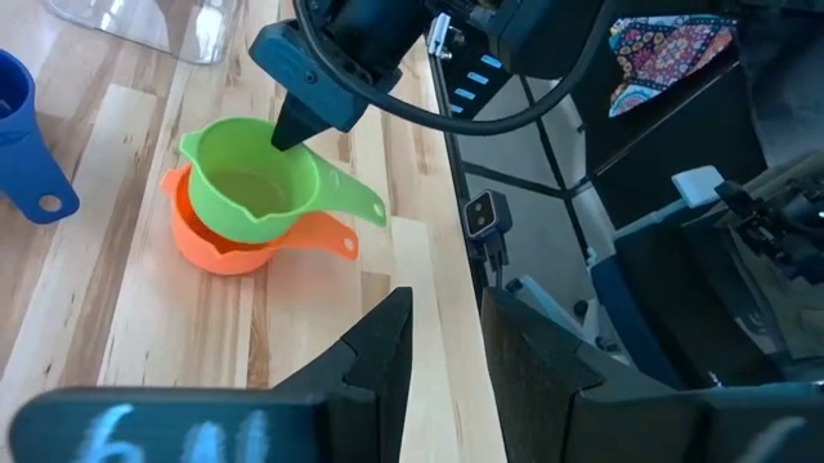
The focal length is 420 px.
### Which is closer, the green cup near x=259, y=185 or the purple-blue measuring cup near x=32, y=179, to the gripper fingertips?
green cup

